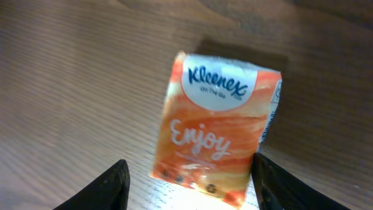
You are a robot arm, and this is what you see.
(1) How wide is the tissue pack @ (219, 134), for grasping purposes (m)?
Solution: Around 0.050 meters
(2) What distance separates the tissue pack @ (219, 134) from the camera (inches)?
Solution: Around 3.5 inches
